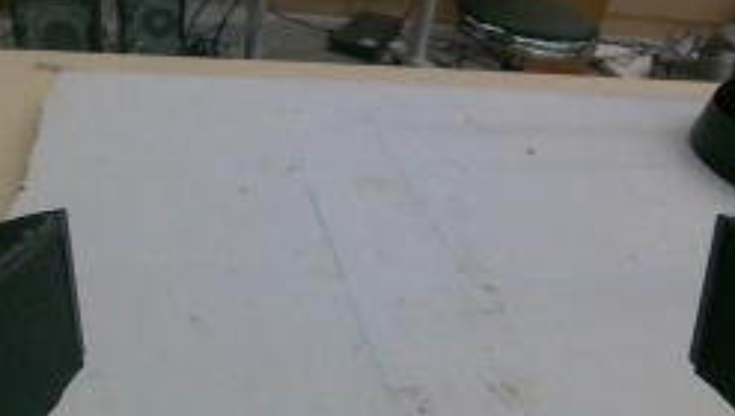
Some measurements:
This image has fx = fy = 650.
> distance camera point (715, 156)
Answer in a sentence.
That's 0.410 metres.
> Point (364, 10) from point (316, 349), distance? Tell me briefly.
Roughly 2.585 metres.
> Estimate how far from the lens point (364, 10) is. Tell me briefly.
Looks like 2.666 metres.
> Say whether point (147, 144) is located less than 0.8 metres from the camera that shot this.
Yes
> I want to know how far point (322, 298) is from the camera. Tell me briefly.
Estimated at 0.253 metres.
